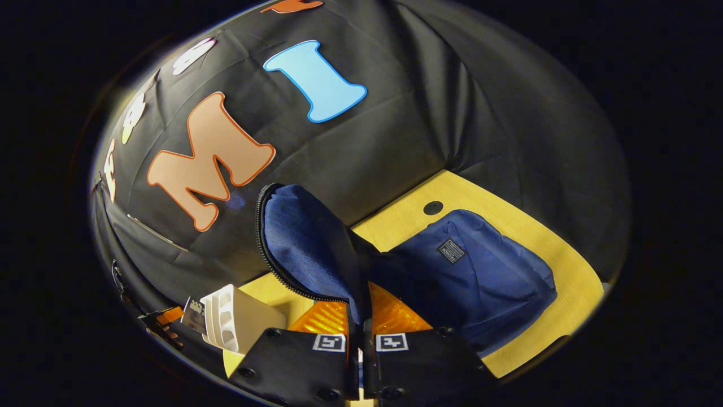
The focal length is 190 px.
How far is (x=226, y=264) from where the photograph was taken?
512mm

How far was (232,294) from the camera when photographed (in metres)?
0.284

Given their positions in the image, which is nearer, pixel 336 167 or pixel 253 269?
pixel 336 167

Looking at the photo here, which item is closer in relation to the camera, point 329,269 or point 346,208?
point 329,269

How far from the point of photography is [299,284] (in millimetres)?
95

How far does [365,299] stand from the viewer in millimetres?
103

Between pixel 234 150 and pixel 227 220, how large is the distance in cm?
23.1

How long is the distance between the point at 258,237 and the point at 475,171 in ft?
2.028

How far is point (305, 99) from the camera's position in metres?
0.326

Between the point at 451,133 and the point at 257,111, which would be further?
the point at 451,133

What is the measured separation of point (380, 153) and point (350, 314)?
42.3 cm

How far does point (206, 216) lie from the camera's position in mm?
379

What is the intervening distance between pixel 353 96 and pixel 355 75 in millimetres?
67

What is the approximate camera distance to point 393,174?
485 mm

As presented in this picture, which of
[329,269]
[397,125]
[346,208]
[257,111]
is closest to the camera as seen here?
[329,269]

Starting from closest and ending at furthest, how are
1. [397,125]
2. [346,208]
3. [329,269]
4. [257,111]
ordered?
[329,269] < [257,111] < [397,125] < [346,208]

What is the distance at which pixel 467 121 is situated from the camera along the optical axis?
0.406 metres

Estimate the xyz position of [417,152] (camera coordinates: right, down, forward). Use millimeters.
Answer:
(153, -174, 462)

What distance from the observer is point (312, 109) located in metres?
0.342

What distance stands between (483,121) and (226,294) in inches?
35.83

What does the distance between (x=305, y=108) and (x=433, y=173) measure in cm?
41.8

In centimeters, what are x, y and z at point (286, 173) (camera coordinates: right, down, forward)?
(-18.5, -9.6, 40.7)

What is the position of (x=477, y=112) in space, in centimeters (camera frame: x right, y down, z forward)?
(34.1, -32.3, 38.1)
